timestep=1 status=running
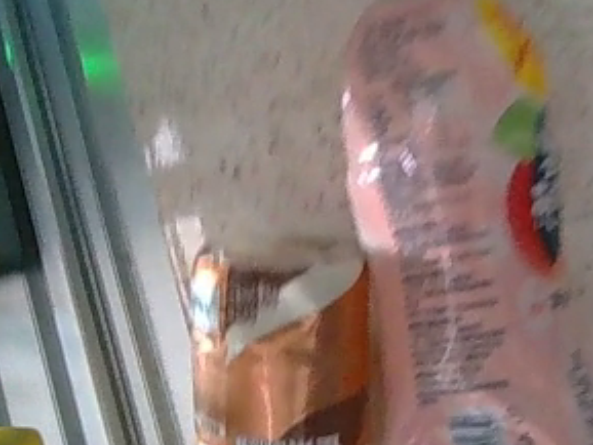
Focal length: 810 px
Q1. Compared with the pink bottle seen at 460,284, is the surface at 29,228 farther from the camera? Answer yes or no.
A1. yes

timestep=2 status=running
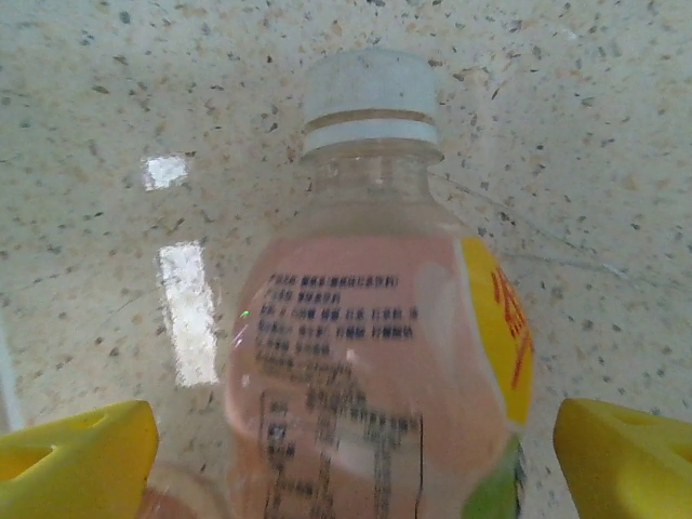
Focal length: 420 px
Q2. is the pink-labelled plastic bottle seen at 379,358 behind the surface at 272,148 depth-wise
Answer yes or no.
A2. no

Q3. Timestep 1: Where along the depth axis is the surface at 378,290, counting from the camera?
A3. 25.7cm

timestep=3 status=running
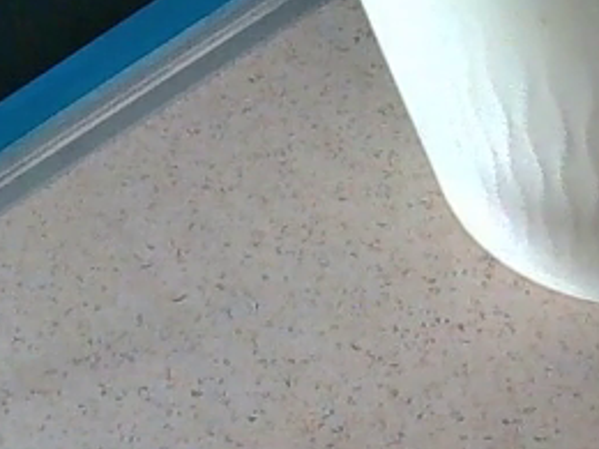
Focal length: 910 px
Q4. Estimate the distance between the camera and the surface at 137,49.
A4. 64.4cm

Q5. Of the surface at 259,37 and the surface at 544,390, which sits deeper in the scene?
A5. the surface at 259,37

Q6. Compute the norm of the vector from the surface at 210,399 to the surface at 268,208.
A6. 11.6cm

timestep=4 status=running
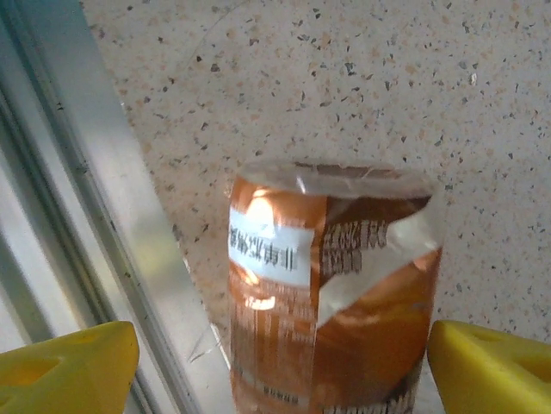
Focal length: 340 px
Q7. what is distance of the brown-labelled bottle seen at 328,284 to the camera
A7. 7.6cm

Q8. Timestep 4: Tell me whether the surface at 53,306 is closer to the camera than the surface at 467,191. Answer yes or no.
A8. yes

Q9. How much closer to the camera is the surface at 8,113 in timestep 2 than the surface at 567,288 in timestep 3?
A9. 29.9cm

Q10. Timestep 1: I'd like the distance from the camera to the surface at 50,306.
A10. 33.6cm

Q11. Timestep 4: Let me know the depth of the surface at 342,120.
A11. 13.5cm

